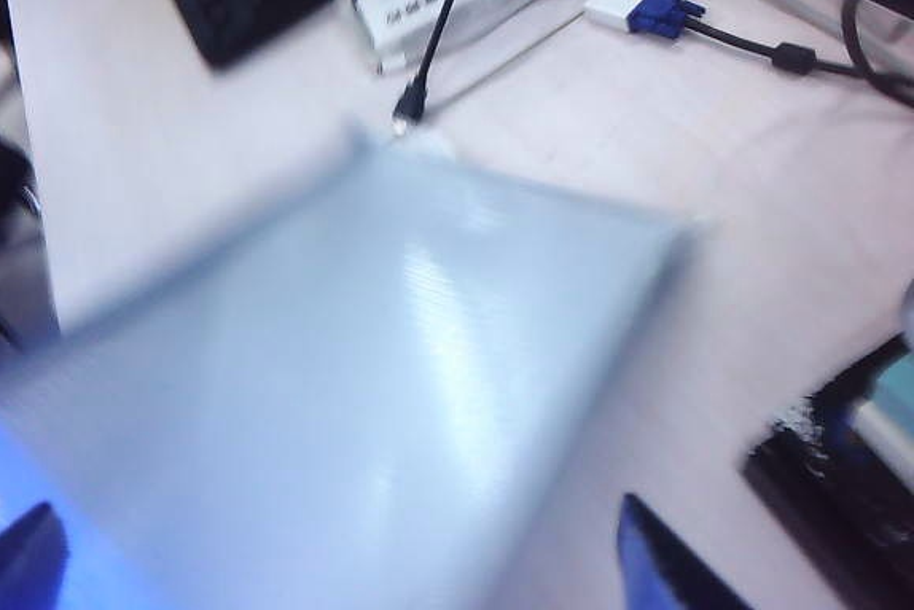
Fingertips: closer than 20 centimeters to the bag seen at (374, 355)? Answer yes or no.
No.
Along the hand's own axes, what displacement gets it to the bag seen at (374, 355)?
Left 2.0 centimeters / down 21.4 centimeters / forward 26.9 centimeters.
